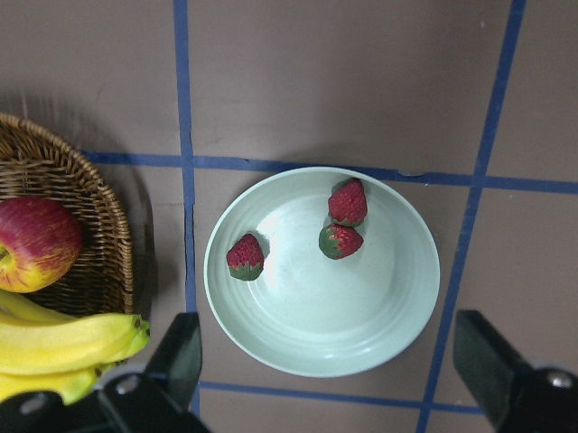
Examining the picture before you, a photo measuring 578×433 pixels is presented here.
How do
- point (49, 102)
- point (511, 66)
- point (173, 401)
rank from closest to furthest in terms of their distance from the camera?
point (173, 401), point (511, 66), point (49, 102)

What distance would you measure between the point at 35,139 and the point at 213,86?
0.146 m

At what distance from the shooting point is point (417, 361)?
40.4 centimetres

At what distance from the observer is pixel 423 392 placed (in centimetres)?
41.8

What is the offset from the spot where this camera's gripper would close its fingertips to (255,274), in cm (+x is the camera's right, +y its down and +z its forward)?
(-4.5, 1.0, 18.7)

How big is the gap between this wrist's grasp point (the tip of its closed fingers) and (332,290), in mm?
220

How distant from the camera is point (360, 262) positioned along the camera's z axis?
0.365 meters

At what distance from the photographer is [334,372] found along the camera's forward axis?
1.265 feet

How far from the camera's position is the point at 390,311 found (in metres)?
0.375

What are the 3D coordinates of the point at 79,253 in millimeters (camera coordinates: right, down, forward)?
(-180, 33, 352)

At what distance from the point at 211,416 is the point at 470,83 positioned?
40.5cm

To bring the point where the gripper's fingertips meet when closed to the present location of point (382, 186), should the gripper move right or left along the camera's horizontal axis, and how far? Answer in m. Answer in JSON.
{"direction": "right", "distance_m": 0.053}

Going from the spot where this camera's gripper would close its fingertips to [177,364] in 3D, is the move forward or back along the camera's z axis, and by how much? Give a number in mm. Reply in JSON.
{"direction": "back", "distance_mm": 43}

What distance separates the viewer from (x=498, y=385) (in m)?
0.112

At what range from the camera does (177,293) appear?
0.396 meters

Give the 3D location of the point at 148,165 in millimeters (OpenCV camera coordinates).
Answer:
(-123, -41, 352)

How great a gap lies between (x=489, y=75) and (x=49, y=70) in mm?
335

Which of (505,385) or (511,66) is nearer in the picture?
(505,385)

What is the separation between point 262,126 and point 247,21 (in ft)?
0.251

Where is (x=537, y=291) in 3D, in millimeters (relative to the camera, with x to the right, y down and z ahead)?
(211, 67, 368)

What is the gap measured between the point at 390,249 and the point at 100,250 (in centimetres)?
25.4

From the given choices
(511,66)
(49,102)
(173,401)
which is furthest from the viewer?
(49,102)

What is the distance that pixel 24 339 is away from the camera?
0.315m

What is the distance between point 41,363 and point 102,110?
19.9 centimetres

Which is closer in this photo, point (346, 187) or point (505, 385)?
point (505, 385)

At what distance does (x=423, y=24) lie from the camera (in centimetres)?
29.8

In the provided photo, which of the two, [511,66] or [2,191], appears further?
[2,191]
